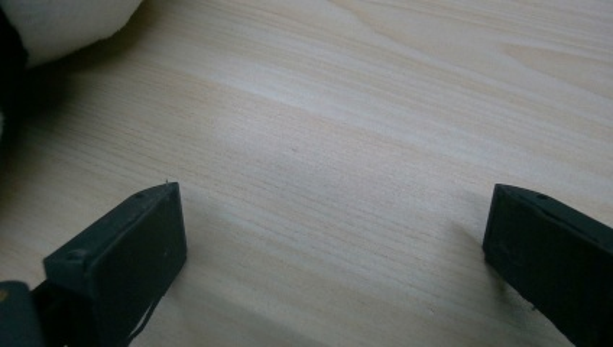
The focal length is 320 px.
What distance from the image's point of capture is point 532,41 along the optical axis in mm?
140

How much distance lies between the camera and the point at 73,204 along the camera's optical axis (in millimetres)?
104

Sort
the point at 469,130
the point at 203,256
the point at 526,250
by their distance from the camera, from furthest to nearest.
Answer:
the point at 469,130 > the point at 203,256 > the point at 526,250

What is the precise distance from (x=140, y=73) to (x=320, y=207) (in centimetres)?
9.5

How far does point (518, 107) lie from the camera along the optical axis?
0.404 feet

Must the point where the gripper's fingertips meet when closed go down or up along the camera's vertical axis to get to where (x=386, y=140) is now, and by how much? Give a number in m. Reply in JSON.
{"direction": "up", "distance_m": 0.018}

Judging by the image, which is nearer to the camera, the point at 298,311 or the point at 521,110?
the point at 298,311

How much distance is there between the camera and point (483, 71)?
0.433 feet

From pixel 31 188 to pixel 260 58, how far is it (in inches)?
3.80

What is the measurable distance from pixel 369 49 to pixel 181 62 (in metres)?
0.08

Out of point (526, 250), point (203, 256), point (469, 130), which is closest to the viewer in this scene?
point (526, 250)

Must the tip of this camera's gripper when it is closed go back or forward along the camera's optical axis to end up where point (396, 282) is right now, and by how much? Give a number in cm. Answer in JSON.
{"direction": "back", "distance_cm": 1.9}

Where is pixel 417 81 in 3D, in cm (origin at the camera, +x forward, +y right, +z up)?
(12.9, 4.6, 3.8)

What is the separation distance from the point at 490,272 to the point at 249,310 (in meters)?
0.07

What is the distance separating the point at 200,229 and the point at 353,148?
5.9cm

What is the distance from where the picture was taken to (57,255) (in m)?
0.05

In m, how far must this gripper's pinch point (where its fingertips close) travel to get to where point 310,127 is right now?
0.03

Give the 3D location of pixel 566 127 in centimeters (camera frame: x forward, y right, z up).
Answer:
(11.9, 9.9, 1.7)

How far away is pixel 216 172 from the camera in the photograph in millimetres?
109

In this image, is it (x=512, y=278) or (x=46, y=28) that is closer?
(x=512, y=278)

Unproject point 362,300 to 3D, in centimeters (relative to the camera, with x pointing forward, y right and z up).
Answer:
(9.1, 1.6, -3.7)

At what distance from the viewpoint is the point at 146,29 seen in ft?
0.47

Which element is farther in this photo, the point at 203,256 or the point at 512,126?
the point at 512,126

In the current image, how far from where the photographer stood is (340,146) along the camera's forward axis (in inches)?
4.50

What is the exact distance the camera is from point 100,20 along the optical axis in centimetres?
12.0

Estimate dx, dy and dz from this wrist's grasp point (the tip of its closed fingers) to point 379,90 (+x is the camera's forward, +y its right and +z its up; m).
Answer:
(0.014, 0.021, 0.040)
